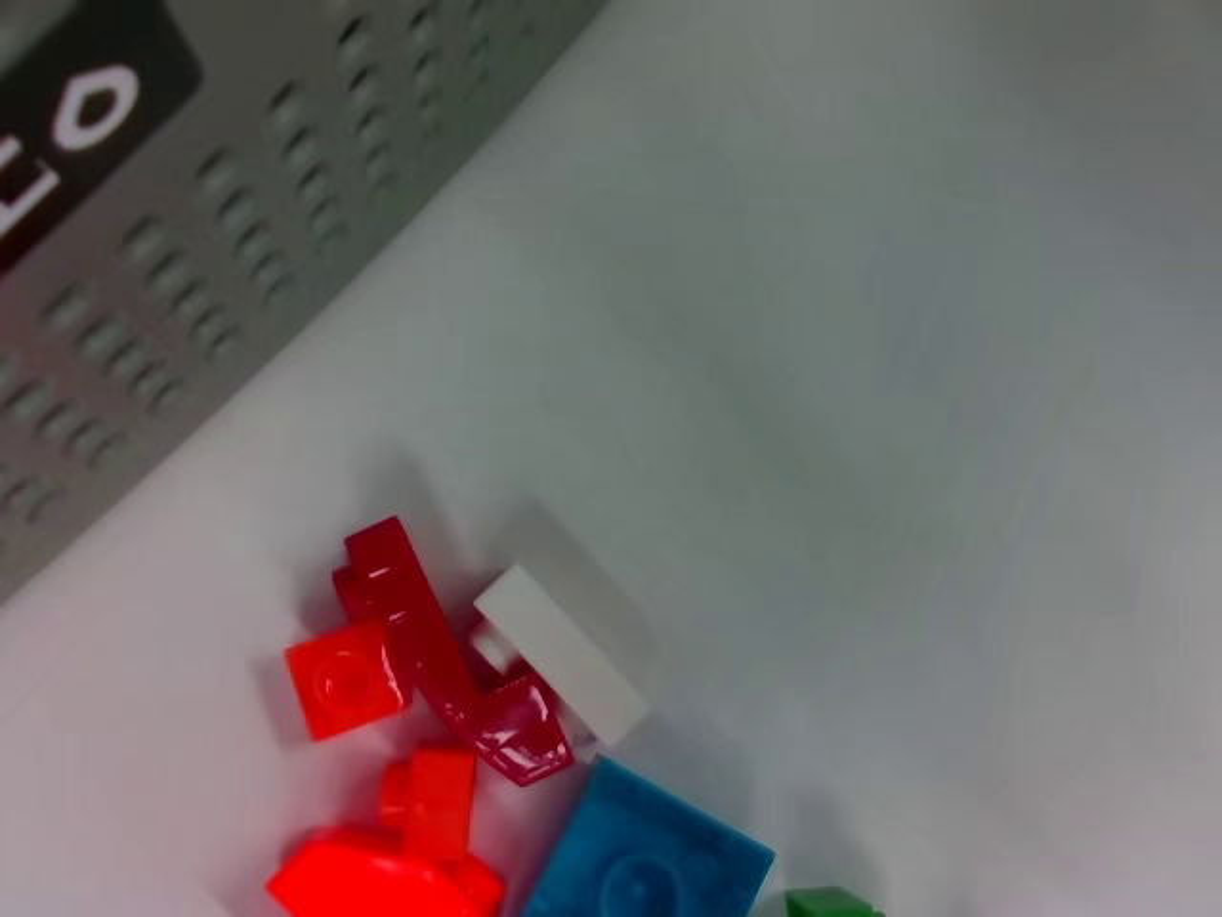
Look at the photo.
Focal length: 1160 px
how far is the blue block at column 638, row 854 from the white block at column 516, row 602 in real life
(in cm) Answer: They're about 4.4 centimetres apart.
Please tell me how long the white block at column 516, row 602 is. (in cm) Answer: My estimate is 3.1 centimetres.
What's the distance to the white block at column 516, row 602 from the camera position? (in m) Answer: I'd say 0.183 metres.
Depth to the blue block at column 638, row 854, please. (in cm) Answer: Estimated at 18.5 centimetres.
